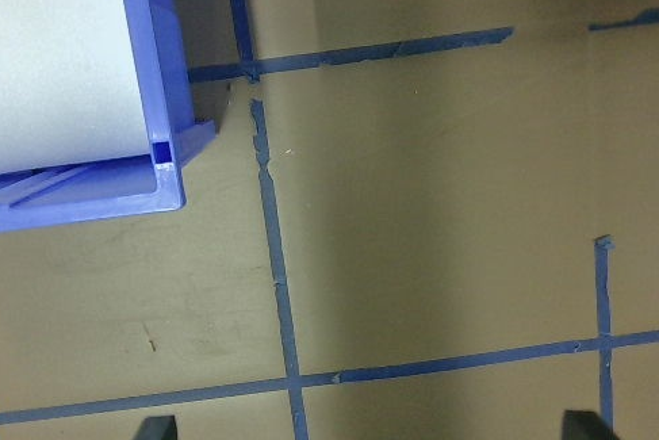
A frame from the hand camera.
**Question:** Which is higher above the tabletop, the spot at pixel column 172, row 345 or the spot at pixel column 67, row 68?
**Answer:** The spot at pixel column 67, row 68.

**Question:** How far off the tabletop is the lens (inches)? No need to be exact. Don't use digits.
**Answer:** Seventeen inches.

